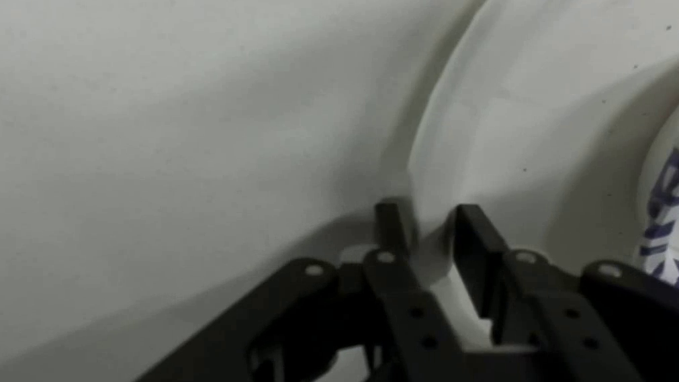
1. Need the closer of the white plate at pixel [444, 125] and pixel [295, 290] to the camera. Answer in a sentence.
Between the white plate at pixel [444, 125] and pixel [295, 290], the one closer to the camera is pixel [295, 290].
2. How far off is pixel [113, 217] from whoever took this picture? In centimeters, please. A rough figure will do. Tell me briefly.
From the lens, pixel [113, 217] is about 15 centimeters away.
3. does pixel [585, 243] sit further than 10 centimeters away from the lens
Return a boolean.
True
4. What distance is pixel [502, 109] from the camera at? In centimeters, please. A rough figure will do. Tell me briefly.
The camera is separated from pixel [502, 109] by 15 centimeters.
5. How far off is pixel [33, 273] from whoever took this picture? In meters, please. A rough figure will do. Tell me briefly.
Pixel [33, 273] appears at a camera distance of 0.15 meters.
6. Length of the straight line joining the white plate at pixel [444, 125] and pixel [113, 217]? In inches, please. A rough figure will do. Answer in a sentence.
Between the white plate at pixel [444, 125] and pixel [113, 217], the distance is 4 inches.
